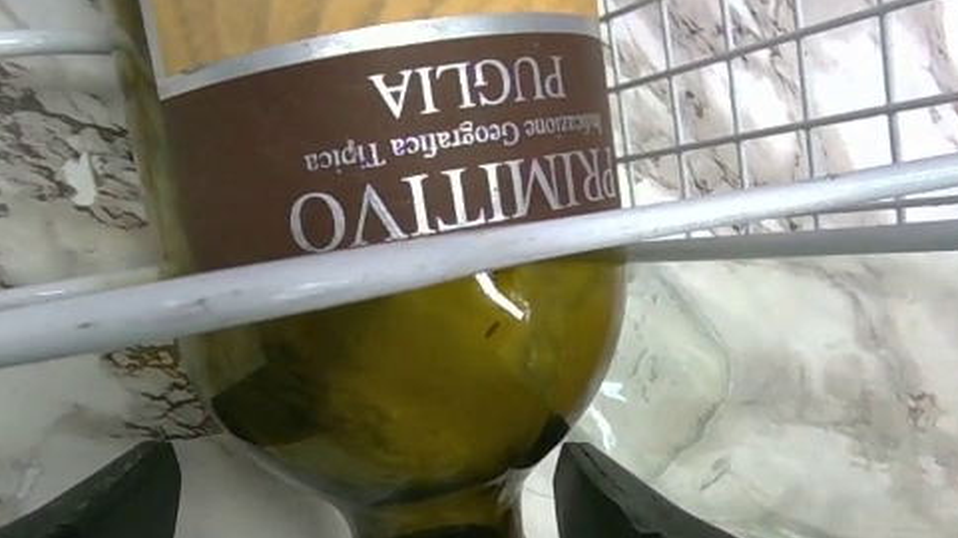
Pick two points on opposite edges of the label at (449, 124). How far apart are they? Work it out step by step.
True span ≈ 6.0 cm
Edges: (173, 166), (606, 101)
Span in the image = √((606 - 173)² + (166 - 101)²) = 438 px
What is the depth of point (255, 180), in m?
0.11
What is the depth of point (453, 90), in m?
0.10
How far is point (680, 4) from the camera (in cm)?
23.2
